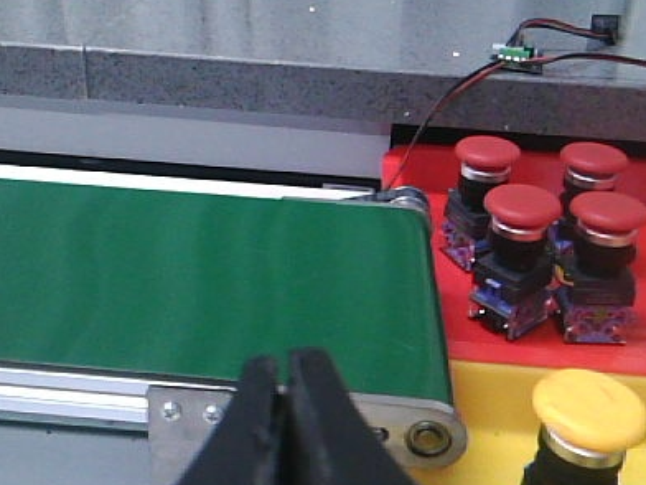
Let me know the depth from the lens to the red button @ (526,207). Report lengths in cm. 40.8
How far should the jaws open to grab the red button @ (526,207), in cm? 3.7
